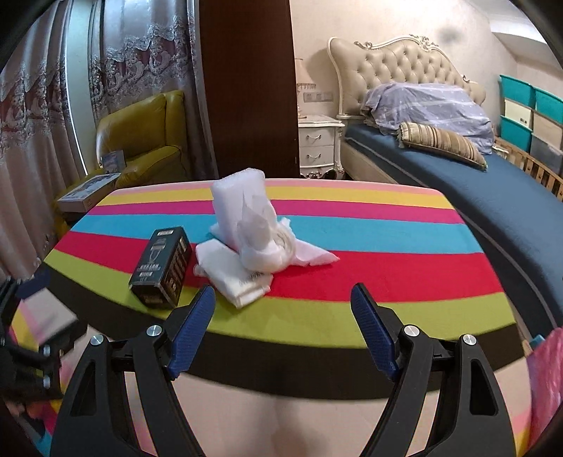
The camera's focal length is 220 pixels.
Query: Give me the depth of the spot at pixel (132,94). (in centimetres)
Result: 122.2
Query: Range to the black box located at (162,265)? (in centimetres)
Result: 17.1
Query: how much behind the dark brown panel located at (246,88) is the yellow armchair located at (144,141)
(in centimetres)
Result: 65.9
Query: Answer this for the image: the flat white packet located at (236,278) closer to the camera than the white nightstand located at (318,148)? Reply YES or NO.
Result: YES
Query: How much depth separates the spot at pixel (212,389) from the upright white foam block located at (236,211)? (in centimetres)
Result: 8.3
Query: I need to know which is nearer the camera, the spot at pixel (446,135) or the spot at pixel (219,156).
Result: spot at pixel (219,156)
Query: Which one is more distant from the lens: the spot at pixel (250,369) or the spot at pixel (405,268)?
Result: spot at pixel (405,268)
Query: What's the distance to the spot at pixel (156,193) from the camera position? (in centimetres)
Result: 39.9
